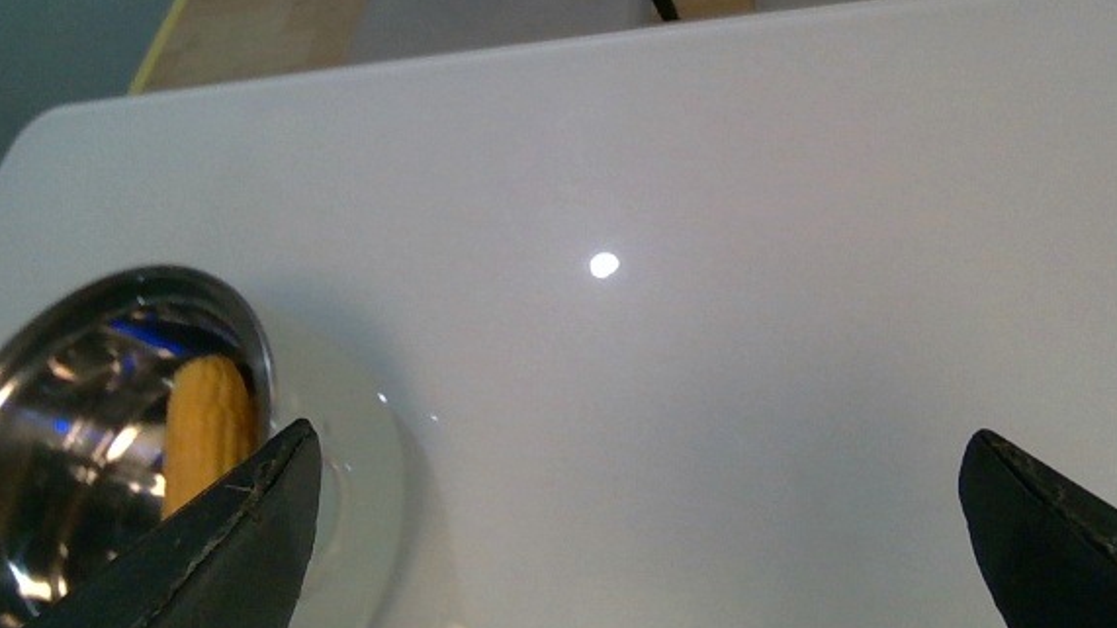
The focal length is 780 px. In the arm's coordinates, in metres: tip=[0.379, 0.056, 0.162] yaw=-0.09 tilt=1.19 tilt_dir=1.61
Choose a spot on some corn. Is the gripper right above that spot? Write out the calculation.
Corn: pixel (212, 425)
Where the gripper would land: below the picture
Gap right in the picture ≈ -0.277 m
Gap up in the picture ≈ 0.141 m
Picture right, in the arm's axes = (cos(yaw), sin(yaw)) = (cos(-0.09), sin(-0.09)) = (0.996, -0.090)
Picture up, in the arm's axes = (-sin(yaw), cos(yaw)) = (0.090, 0.996)
Move = gap right × picture right + gap up × picture up = -0.277 × (0.996, -0.090) + 0.141 × (0.090, 0.996) = (-0.263, 0.165) m
Target = tip + move = (0.379, 0.056) + (-0.263, 0.165) = (0.116, 0.221) m
Distance to move = √((-0.263)² + 0.165²) = 0.310 m
Lined up (within 0.02 m)? 0.310 ≥ 0.02, so no
